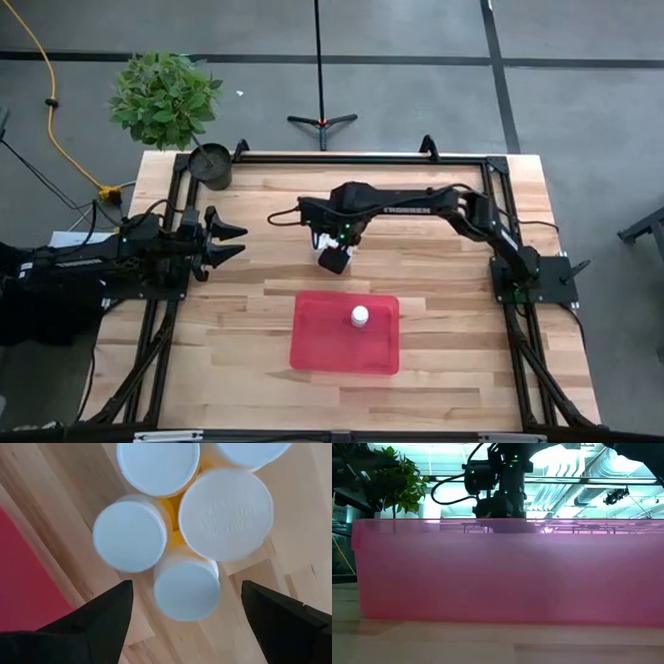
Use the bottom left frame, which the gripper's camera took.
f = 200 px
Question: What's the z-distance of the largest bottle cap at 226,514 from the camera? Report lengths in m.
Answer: 0.094 meters

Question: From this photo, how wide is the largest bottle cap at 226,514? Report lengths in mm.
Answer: 45 millimeters

